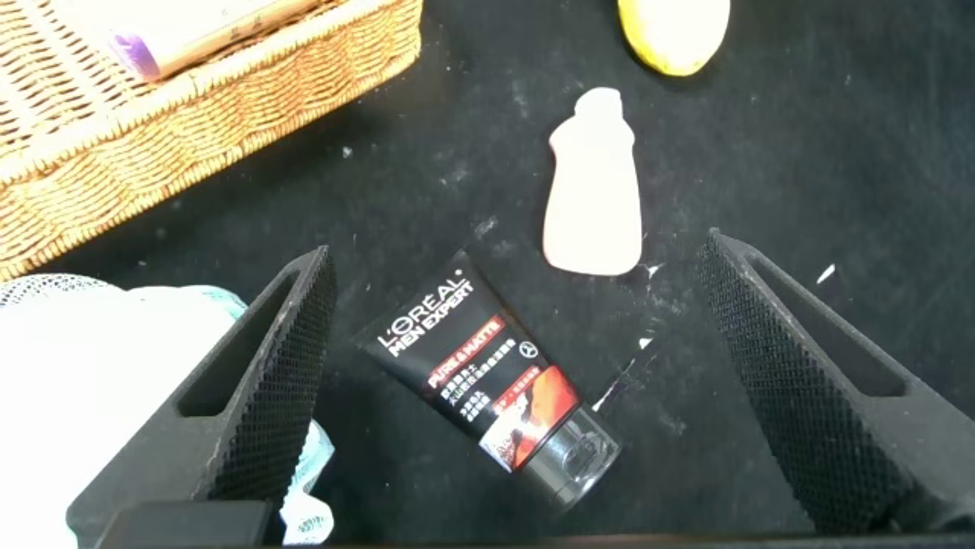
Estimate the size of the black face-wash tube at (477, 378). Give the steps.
Real size ≈ 12.2 cm
Endpoints: (412, 299), (577, 500)
Size in pixels = √((577 - 412)² + (500 - 299)²) = 260 px
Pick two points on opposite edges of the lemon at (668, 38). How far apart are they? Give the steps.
Real size ≈ 6.1 cm
Endpoints: (626, 38), (722, 38)
Size in pixels = 722 - 626 = 96 px
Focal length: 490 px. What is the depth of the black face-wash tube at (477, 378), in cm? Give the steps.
Distance from the camera = focal length × real size / size in pixels = 490 × 12.2 / 260 = 23.0 cm
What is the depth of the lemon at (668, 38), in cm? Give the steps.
Distance from the camera = focal length × real size / size in pixels = 490 × 6.1 / 96 = 31.1 cm
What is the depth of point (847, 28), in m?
0.406
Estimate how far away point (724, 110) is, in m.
0.349
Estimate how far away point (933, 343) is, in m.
0.327
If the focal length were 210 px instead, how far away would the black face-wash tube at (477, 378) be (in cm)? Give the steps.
Distance from the camera = focal length × real size / size in pixels = 210 × 12.2 / 260 = 9.9 cm
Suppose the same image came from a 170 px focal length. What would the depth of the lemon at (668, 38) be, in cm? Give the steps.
Distance from the camera = focal length × real size / size in pixels = 170 × 6.1 / 96 = 10.8 cm
